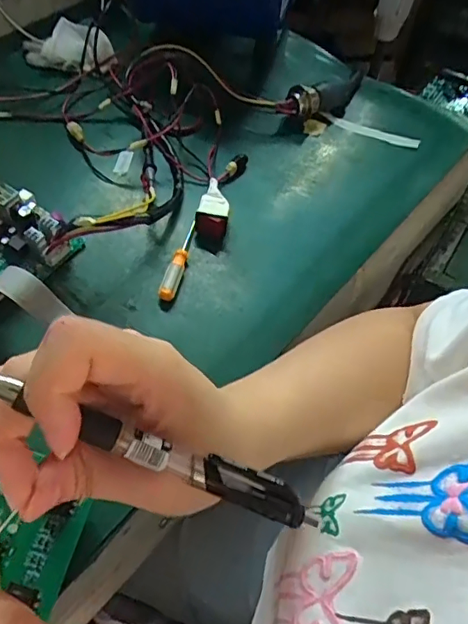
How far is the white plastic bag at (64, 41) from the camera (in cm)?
67.3
